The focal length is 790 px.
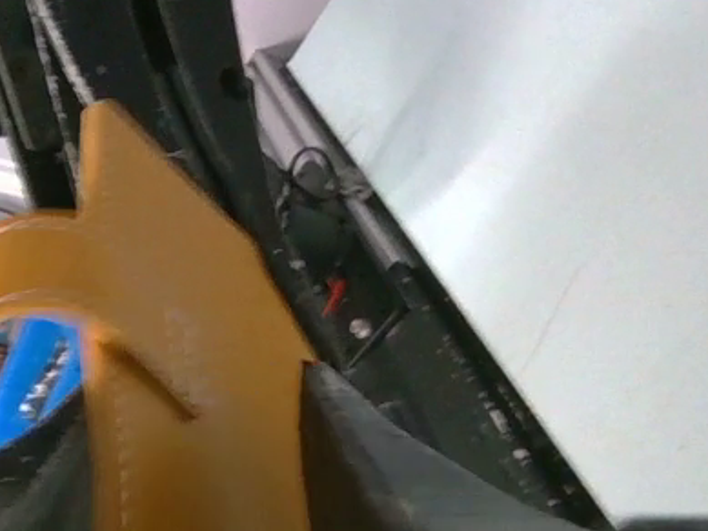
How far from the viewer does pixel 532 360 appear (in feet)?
1.554

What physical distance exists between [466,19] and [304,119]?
18.4cm

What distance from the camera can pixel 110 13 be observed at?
181 millimetres

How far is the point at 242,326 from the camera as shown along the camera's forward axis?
0.509 ft

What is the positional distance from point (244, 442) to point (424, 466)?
4.9 centimetres

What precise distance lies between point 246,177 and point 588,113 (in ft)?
1.144

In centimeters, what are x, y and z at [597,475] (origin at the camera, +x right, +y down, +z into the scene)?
(12.2, 10.8, 42.3)

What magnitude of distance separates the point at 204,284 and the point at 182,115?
0.063m

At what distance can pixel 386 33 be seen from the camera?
2.225ft

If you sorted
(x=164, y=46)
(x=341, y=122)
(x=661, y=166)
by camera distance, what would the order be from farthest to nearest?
(x=341, y=122) → (x=661, y=166) → (x=164, y=46)

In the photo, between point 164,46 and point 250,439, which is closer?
point 250,439

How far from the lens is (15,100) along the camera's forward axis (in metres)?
0.192

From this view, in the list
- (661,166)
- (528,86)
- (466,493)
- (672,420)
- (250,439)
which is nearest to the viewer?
(466,493)

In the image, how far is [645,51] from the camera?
0.481 meters

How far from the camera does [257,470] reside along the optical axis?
0.439 ft

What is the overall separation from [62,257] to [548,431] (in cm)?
37.9

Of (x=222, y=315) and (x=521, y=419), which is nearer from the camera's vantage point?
(x=222, y=315)

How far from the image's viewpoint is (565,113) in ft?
1.681

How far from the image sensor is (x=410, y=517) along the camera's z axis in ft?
0.249

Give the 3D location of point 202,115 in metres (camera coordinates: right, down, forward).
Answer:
(-0.038, -0.038, 0.194)

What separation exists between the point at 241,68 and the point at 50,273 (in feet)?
0.339

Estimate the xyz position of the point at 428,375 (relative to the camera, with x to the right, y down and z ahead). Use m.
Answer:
(0.046, 0.072, 0.525)

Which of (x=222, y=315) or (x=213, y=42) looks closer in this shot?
(x=222, y=315)
